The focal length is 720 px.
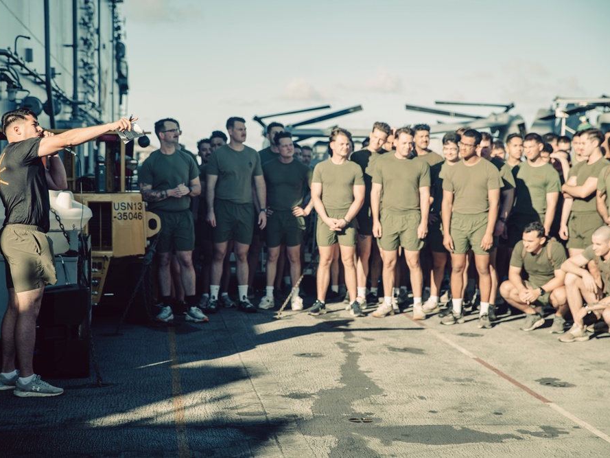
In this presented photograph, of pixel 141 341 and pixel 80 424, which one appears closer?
pixel 80 424

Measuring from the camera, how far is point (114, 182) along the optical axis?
8.93 m

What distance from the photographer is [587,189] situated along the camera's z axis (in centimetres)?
875

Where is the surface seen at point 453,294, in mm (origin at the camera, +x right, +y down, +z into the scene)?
(1840, 818, 8934)

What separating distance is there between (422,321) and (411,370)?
2.47 m

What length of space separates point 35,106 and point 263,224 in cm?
515

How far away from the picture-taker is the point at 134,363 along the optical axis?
6488 mm

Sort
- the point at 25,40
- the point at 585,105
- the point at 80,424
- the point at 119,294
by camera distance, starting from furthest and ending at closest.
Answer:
the point at 585,105 → the point at 25,40 → the point at 119,294 → the point at 80,424

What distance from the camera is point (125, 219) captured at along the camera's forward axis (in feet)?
26.2

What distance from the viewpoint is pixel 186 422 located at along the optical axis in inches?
192

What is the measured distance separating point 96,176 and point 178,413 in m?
4.65

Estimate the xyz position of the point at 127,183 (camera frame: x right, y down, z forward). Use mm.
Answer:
(-2500, -637, 10033)

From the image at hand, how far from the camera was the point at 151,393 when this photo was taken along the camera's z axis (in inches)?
219

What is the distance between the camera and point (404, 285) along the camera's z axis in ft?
33.4

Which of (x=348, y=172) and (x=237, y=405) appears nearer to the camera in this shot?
(x=237, y=405)

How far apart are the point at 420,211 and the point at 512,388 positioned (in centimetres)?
353

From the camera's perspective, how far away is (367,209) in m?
9.61

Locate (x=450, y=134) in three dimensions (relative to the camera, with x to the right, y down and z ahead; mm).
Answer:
(1850, -1196, 9153)

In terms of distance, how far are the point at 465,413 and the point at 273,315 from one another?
4128mm

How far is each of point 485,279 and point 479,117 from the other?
1655 cm

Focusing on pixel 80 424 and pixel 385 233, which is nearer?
pixel 80 424

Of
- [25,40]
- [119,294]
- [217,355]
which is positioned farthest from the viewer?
[25,40]

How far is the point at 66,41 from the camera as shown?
792 inches
